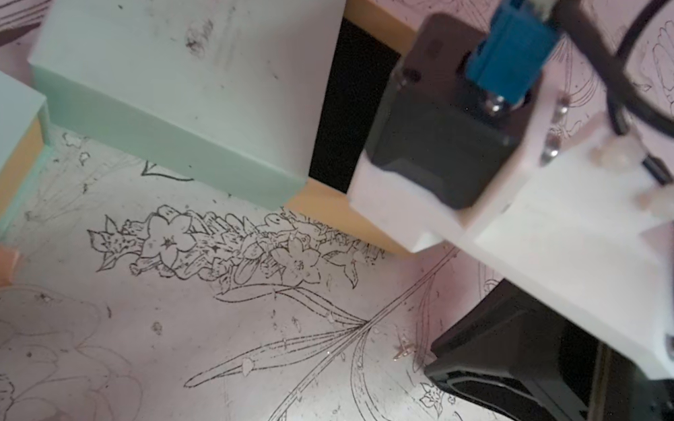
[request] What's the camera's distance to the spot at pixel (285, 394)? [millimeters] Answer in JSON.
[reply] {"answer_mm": 177}
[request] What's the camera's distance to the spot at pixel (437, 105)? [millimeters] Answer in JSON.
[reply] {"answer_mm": 100}
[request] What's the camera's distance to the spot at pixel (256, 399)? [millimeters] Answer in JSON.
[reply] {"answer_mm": 171}
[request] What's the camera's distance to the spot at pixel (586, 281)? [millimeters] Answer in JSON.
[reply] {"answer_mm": 111}
